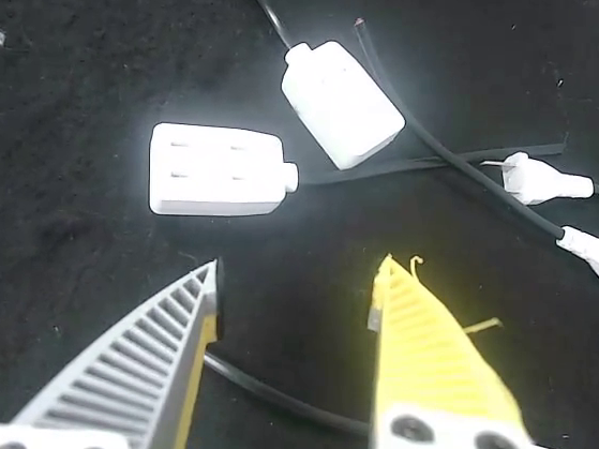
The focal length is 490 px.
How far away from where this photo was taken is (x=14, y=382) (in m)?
0.154

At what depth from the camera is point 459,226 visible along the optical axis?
0.690ft

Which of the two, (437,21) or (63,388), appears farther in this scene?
(437,21)

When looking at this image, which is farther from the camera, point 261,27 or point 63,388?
point 261,27

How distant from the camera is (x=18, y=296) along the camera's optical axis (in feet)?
0.526

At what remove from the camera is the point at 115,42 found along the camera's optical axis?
194 millimetres

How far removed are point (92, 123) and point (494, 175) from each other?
0.170m

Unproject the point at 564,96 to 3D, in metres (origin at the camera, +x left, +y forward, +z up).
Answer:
(-0.129, 0.245, 0.062)

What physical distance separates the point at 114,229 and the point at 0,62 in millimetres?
80

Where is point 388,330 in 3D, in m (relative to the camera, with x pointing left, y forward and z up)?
(-0.017, 0.097, -0.021)

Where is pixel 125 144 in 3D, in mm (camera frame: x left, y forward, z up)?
(67, 183, 31)

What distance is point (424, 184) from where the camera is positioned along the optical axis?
21.2 cm

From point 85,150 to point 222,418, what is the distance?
10.9 centimetres

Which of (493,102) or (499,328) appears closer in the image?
(499,328)

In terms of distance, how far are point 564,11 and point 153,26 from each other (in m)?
0.213

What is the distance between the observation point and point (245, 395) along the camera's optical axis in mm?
171

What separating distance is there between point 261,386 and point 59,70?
143 mm

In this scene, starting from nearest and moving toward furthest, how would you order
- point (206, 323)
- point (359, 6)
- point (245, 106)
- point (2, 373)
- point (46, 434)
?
point (46, 434), point (206, 323), point (2, 373), point (245, 106), point (359, 6)

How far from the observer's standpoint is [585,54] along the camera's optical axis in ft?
0.844

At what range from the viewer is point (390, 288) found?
10.8cm

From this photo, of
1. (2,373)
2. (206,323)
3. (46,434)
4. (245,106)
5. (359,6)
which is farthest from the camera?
(359,6)

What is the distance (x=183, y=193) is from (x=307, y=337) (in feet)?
0.227

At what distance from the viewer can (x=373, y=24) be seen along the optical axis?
230 mm
